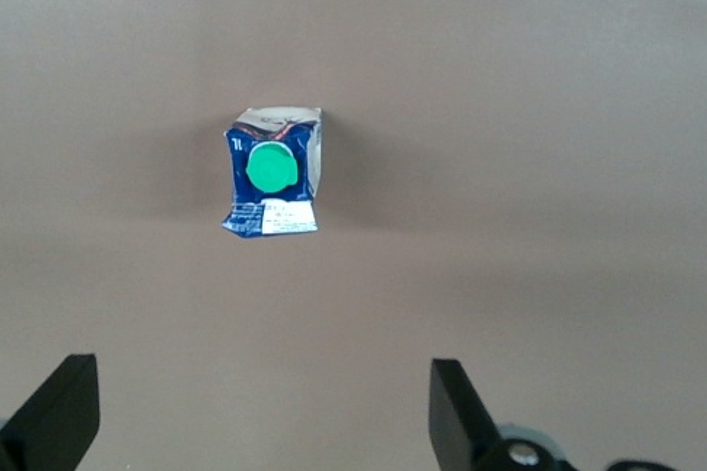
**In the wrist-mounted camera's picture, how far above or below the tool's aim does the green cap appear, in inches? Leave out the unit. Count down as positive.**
-1.2

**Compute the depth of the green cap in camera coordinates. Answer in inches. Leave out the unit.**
15.1

